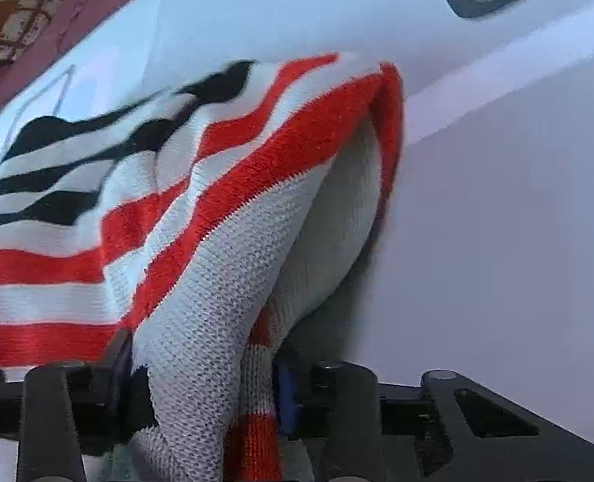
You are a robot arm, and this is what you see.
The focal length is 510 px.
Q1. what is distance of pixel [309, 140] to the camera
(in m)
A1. Maybe 0.126 m.

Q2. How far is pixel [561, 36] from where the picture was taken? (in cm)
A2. 16.3 cm.

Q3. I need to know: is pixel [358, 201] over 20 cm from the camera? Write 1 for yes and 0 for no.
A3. 0

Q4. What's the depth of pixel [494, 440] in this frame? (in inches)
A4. Somewhere near 2.7 in.

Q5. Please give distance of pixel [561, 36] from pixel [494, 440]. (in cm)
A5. roughly 15.9 cm

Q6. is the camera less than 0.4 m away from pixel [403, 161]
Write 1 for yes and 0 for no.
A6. 1

